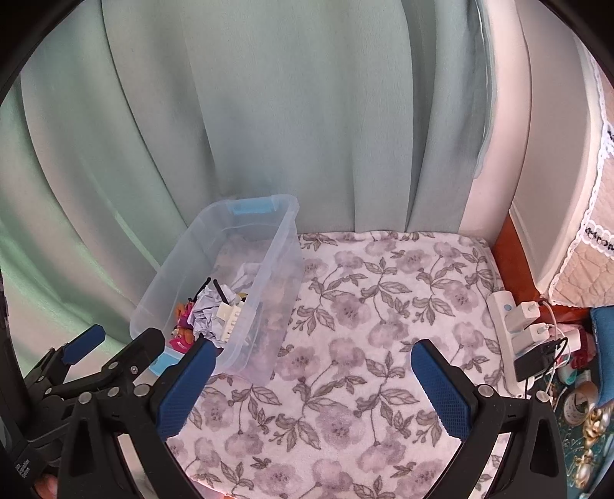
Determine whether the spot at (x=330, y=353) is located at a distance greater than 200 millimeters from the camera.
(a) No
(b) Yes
b
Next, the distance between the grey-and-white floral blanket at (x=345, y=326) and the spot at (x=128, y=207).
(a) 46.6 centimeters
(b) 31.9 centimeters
a
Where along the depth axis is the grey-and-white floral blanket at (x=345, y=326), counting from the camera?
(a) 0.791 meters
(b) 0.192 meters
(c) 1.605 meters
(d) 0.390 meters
d
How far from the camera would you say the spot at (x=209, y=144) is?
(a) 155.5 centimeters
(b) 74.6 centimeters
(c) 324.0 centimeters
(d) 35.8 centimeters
d
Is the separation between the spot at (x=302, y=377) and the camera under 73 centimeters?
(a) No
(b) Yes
b
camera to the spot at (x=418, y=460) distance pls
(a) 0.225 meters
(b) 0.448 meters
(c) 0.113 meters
a
